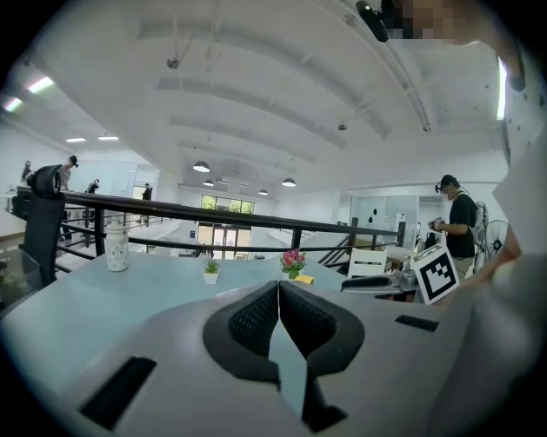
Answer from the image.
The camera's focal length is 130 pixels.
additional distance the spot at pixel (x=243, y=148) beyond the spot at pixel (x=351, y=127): 5.8 ft.
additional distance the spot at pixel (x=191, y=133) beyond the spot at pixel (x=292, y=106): 3.2 ft.
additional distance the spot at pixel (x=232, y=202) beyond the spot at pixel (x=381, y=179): 10.6 ft.
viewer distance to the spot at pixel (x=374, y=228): 14.2 ft.
